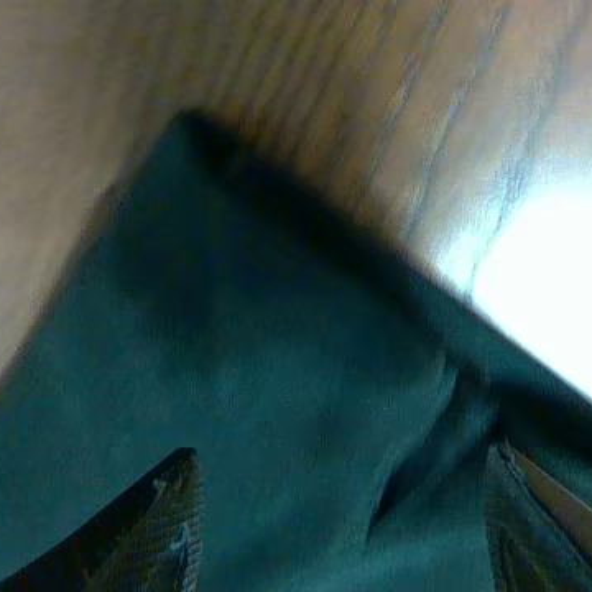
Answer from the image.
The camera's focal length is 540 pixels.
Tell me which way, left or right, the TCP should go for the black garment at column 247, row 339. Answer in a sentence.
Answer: To bring the tool in line with the black garment at column 247, row 339, nudge it left.
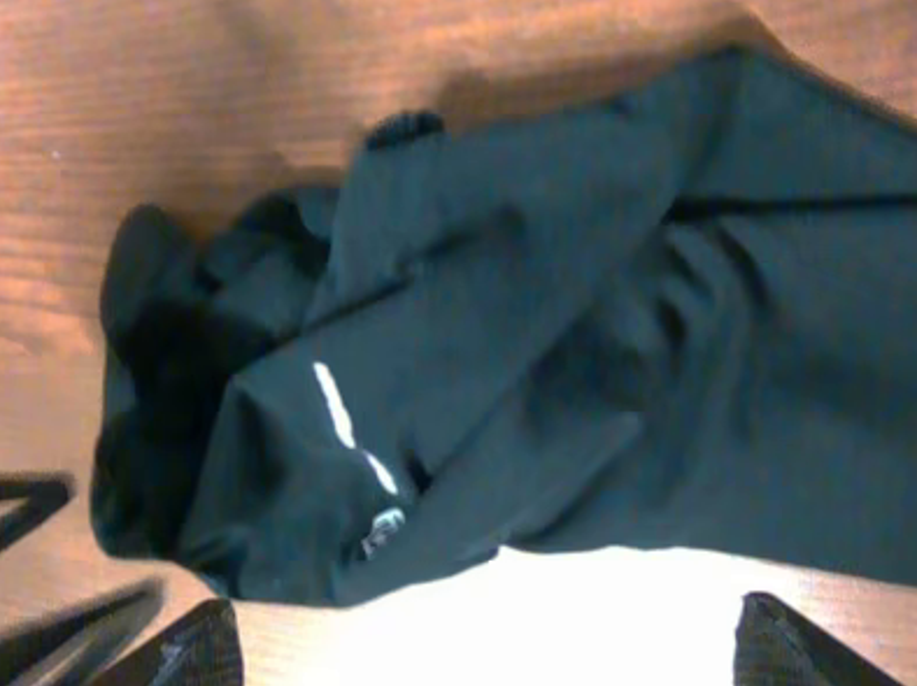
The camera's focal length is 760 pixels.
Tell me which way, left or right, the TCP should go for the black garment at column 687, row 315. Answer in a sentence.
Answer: To bring the tool in line with the black garment at column 687, row 315, nudge it right.
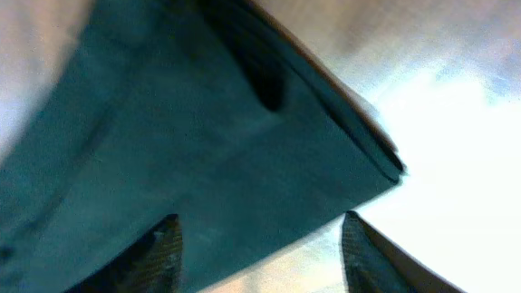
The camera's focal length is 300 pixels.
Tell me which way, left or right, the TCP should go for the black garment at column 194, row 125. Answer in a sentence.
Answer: To bring the tool in line with the black garment at column 194, row 125, nudge it left.
